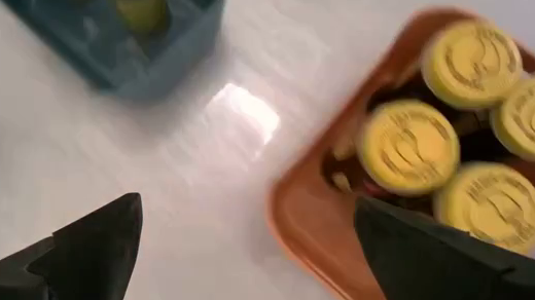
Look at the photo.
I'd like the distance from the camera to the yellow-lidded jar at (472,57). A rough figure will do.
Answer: About 19 cm.
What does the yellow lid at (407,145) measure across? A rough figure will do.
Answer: About 5 cm.
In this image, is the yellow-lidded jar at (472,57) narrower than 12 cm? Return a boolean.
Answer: True
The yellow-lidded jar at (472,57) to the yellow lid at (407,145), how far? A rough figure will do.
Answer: About 7 cm.
